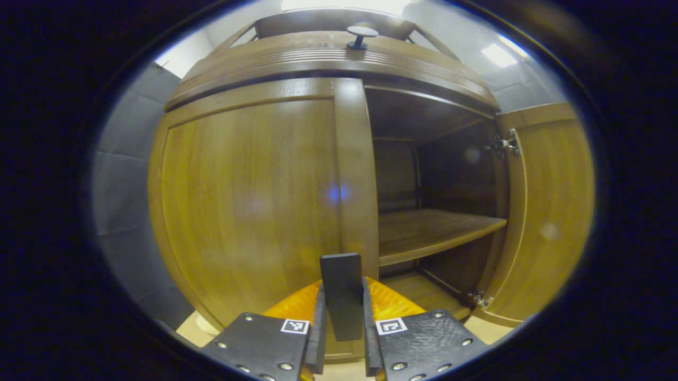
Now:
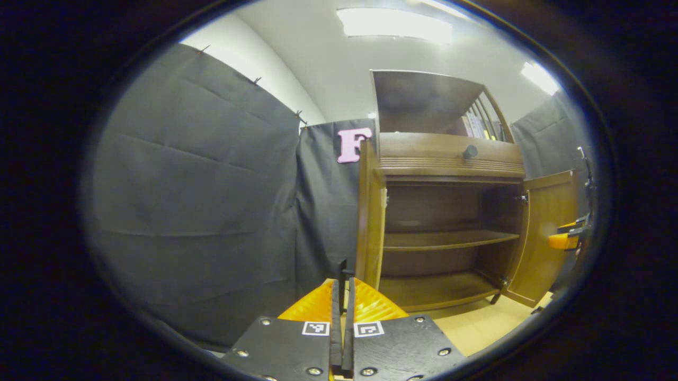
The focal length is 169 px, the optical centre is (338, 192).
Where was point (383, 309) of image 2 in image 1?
on the gripper
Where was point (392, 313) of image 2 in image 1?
on the gripper
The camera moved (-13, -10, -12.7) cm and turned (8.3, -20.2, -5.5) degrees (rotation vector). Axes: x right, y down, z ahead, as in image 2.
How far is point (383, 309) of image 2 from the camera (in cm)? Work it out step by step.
In image 1: it moves with the camera, so can't triangulate
Depth ~ 7.1 cm
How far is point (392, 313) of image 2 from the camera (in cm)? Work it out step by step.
In image 1: it moves with the camera, so can't triangulate
Depth ~ 6.6 cm
